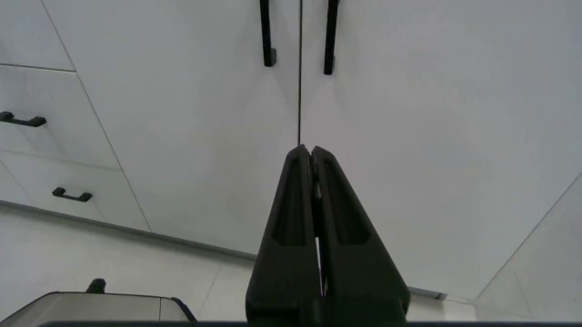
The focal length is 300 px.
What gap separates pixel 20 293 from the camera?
30.41 inches

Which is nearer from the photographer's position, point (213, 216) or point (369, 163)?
point (369, 163)

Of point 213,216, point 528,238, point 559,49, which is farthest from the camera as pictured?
point 213,216

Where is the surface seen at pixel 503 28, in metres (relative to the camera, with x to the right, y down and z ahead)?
(0.248, -0.158, 0.335)

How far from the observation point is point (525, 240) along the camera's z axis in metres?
0.493

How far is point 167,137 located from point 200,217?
0.227 meters

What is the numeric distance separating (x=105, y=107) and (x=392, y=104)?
0.509m

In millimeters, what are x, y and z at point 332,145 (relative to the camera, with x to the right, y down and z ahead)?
(70, -31, 479)

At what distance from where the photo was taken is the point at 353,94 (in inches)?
16.44

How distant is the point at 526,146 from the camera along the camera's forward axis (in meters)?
0.417

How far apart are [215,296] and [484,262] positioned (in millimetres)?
619

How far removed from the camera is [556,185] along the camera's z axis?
1.438ft

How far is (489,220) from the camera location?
0.515 meters

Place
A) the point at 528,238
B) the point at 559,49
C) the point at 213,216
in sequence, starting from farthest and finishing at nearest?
the point at 213,216, the point at 528,238, the point at 559,49

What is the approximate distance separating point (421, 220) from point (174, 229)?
58.4 cm

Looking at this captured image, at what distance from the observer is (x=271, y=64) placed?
40.2cm

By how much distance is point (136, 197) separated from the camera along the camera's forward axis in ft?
2.311

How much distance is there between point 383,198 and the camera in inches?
20.73

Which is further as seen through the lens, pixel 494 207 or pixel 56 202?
pixel 56 202

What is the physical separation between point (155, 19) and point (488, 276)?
772mm

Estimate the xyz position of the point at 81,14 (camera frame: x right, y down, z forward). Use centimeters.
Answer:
(-31.5, -23.0, 44.0)

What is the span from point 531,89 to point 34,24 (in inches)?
29.10

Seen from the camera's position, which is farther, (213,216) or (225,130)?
(213,216)
